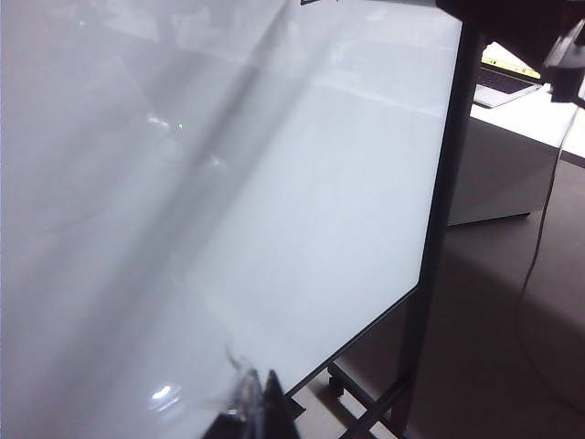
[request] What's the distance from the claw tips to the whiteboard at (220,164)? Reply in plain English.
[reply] The straight-line distance between the gripper tips and the whiteboard at (220,164) is 27.1 cm.
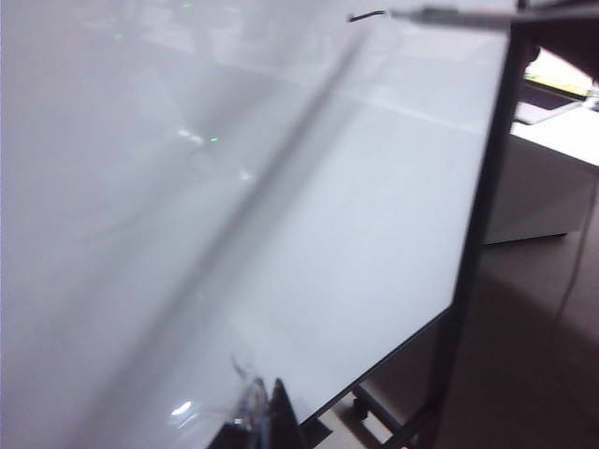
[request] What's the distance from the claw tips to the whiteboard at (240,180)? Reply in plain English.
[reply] The straight-line distance between the gripper tips and the whiteboard at (240,180) is 26.0 cm.
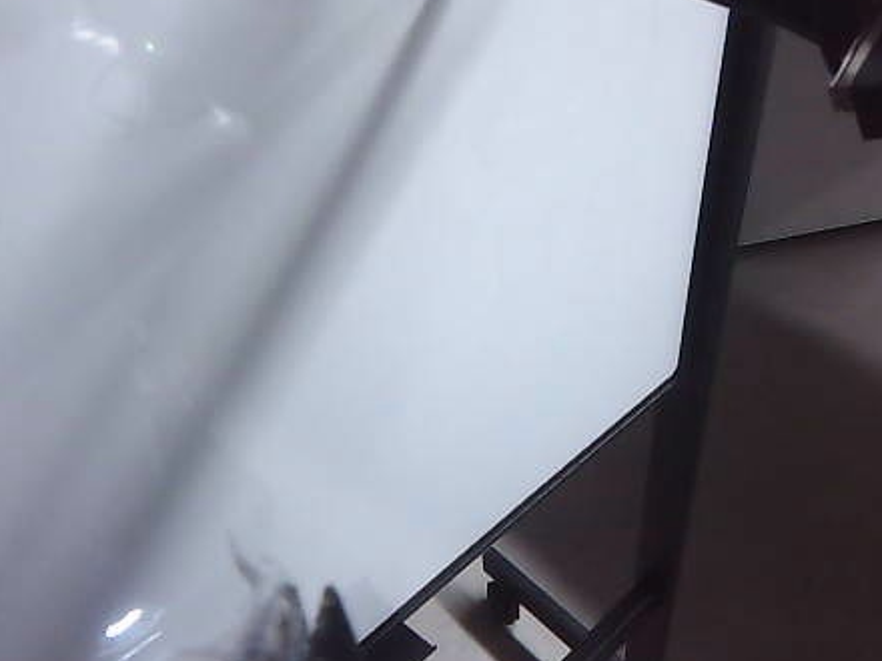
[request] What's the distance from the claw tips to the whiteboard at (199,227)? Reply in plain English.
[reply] The straight-line distance between the gripper tips and the whiteboard at (199,227) is 27.6 cm.
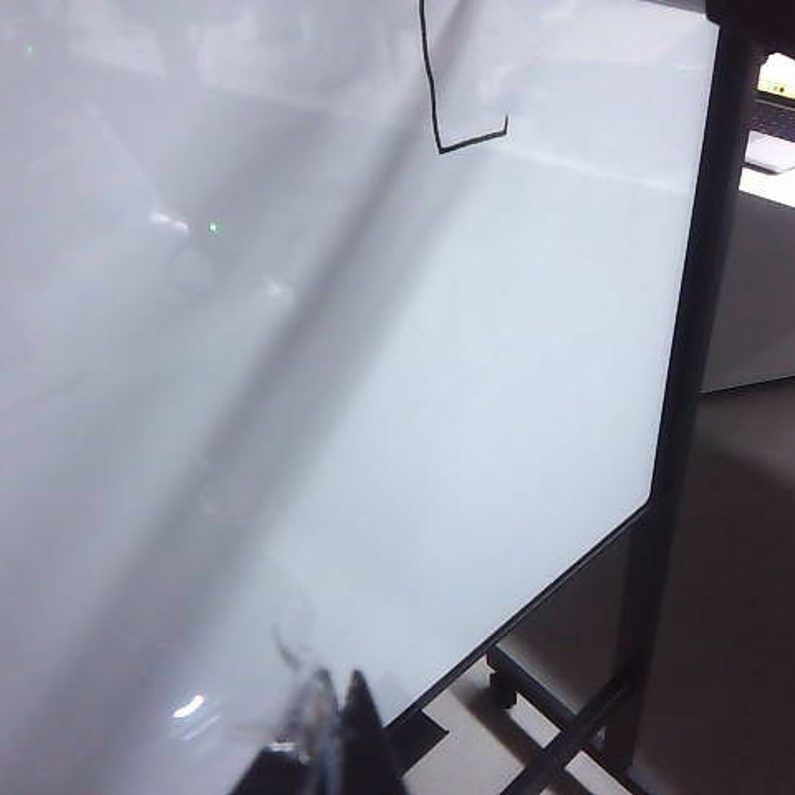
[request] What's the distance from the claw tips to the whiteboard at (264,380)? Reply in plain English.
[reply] The straight-line distance between the gripper tips and the whiteboard at (264,380) is 27.4 cm.
